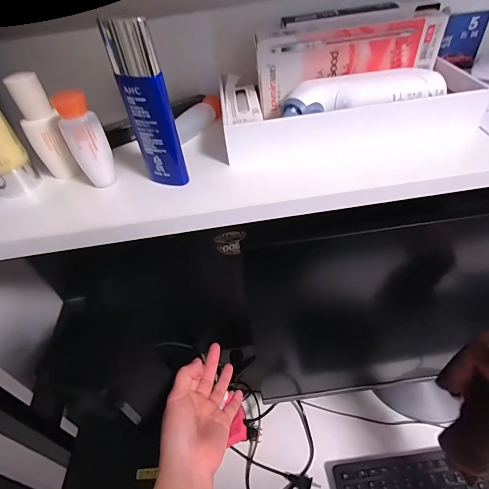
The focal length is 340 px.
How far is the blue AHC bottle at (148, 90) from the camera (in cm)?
23.1
